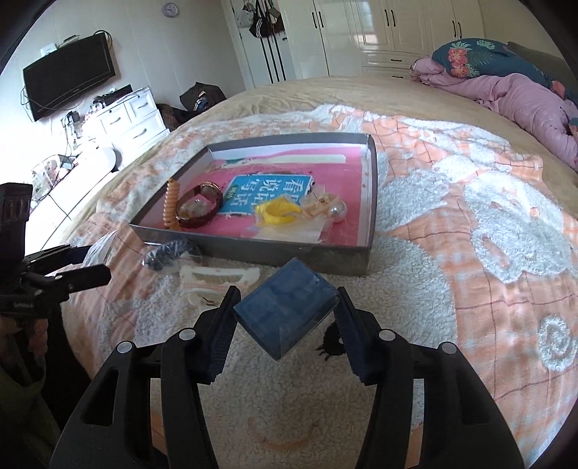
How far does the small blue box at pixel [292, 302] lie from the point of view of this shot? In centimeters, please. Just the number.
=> 9.5
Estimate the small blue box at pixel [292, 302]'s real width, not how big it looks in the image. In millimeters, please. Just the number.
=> 42
